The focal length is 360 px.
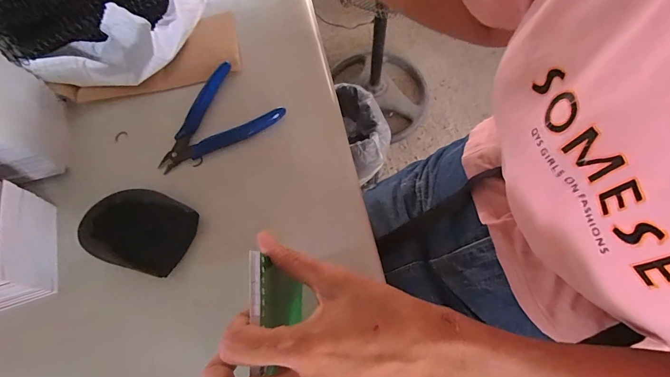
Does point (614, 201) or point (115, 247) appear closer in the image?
point (614, 201)

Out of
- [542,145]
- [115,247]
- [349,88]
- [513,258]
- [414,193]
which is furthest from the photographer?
[349,88]

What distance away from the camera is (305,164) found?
33.3 centimetres

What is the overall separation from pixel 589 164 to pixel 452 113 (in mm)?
1103

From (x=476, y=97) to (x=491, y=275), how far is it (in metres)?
1.065

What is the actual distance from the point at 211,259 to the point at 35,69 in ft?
0.804

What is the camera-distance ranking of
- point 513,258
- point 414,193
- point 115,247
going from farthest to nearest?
point 414,193
point 513,258
point 115,247

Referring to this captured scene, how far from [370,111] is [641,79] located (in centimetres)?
73.3

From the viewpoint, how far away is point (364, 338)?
0.201 m

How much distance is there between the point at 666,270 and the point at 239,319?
0.234 metres

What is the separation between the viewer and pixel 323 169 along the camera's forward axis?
0.329 meters

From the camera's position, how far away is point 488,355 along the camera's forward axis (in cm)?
21.5

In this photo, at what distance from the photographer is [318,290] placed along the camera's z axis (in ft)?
0.734

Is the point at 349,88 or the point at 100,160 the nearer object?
the point at 100,160

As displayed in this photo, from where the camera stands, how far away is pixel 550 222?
24.5 cm

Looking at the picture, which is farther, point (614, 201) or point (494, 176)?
point (494, 176)

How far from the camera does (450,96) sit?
127.1 cm

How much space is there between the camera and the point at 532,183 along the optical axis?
0.251 metres

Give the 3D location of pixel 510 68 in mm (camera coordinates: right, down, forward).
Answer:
(131, -89, 264)

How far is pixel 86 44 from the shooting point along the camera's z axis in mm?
357

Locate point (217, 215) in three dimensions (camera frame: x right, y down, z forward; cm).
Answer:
(-10.3, 2.4, 31.4)

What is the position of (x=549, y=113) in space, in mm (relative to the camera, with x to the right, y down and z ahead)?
(141, -49, 233)

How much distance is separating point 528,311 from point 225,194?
11.94 inches
